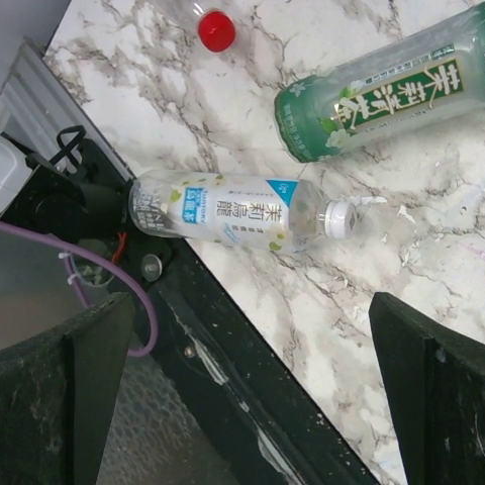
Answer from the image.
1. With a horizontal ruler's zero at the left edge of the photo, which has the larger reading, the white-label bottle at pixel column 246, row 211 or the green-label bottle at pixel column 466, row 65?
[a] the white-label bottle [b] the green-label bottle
b
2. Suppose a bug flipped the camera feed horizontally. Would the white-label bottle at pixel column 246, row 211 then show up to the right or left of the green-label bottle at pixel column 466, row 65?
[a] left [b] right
b
